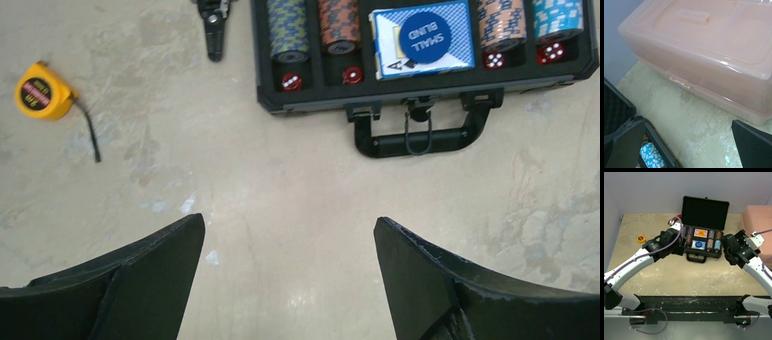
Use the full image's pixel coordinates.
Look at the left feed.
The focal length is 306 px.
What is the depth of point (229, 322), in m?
0.367
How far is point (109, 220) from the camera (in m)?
0.376
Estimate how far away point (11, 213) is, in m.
0.383
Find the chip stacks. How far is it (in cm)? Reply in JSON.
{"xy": [286, 28], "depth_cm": 29.3}
